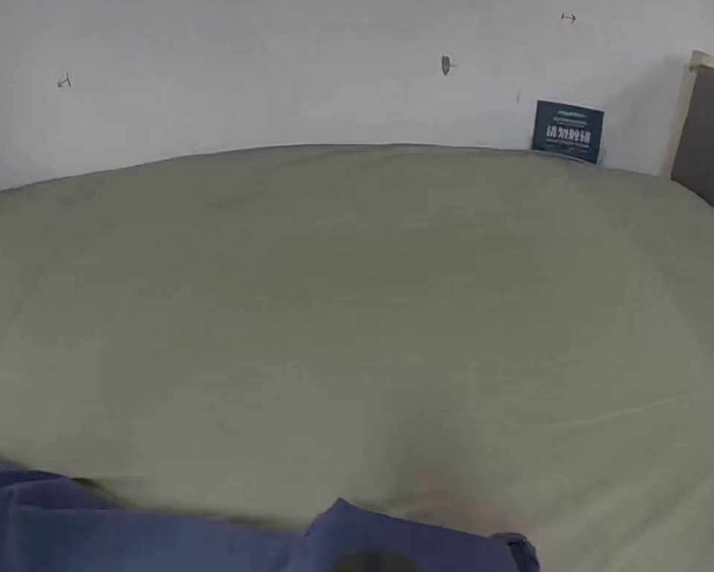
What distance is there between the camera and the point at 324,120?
961 mm

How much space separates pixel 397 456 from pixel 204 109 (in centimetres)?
96.8

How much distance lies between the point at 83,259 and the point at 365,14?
0.739 m

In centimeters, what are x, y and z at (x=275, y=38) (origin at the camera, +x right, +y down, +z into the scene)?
(-18.6, -56.7, 85.5)

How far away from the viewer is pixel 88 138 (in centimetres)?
98.7

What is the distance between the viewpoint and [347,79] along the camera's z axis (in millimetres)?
905

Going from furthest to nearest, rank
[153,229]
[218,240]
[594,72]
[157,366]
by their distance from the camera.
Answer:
[594,72]
[153,229]
[218,240]
[157,366]

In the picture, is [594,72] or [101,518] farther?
[594,72]

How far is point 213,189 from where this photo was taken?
0.727 meters

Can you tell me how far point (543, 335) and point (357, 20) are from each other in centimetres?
80.4

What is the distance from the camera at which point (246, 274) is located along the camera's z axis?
47.1 centimetres

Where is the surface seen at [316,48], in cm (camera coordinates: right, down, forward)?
(-9.5, -54.1, 86.6)

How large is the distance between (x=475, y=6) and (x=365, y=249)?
68.7cm

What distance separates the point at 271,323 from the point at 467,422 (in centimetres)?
20.5

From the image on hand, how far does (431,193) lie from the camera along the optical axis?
0.654 meters

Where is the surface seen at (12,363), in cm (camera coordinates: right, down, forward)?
(-38.9, 6.6, 36.6)

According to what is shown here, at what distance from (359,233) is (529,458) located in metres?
0.355

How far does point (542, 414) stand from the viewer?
0.293 metres

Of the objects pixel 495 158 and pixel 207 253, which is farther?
pixel 495 158

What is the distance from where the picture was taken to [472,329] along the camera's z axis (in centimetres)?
37.6

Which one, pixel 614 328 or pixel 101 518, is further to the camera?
pixel 614 328

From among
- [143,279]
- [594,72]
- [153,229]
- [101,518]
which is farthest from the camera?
[594,72]

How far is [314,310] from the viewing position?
41.0 cm
